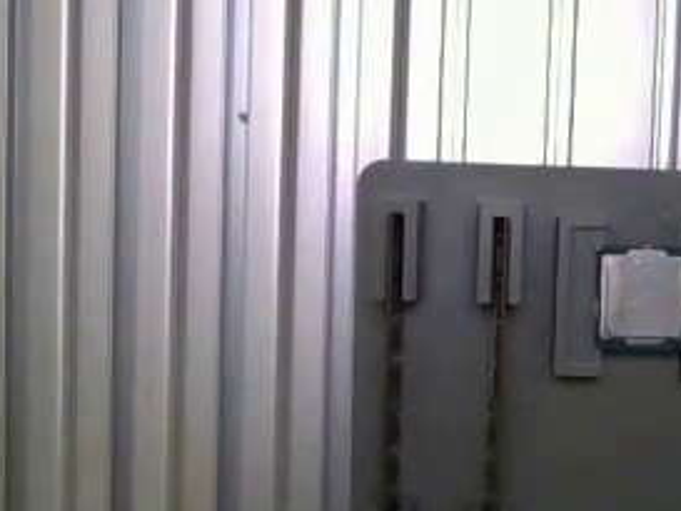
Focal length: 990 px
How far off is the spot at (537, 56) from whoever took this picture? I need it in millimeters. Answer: 358 millimeters
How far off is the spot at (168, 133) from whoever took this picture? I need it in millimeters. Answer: 378 millimeters
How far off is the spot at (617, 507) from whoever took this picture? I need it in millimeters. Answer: 347 millimeters
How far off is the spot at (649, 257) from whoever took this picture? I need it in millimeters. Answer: 333 millimeters
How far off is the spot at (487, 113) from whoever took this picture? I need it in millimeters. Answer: 361 millimeters
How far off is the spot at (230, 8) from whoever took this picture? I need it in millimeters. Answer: 376 millimeters
